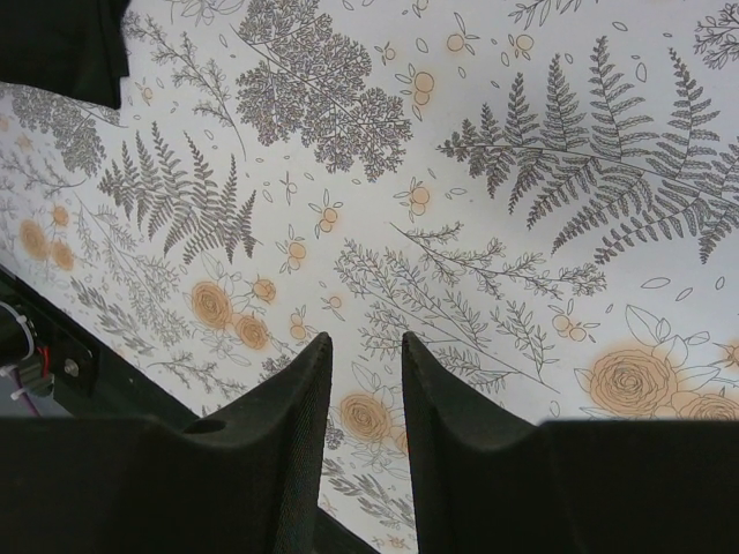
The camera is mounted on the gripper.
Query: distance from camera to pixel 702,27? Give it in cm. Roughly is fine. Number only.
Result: 19
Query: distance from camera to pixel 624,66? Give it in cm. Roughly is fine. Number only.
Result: 20
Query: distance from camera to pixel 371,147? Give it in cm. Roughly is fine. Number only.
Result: 26
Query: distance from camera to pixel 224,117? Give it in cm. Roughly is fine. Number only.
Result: 30
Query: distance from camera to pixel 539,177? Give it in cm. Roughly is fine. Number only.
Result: 23
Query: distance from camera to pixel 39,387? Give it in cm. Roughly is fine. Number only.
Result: 50
